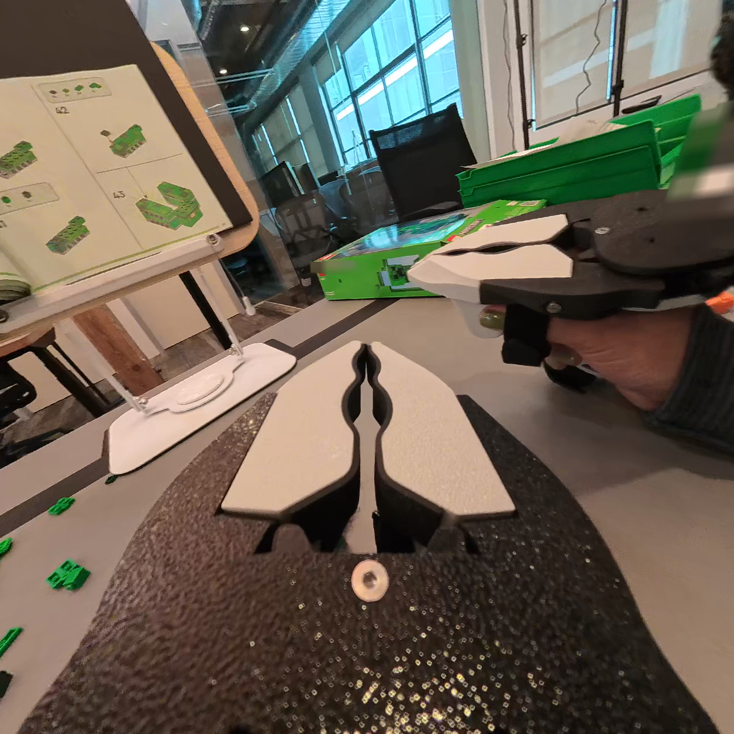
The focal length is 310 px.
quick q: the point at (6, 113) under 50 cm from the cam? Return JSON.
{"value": true}
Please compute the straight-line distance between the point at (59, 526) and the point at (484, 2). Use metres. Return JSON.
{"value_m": 4.808}
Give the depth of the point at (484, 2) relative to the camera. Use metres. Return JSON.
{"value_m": 3.001}
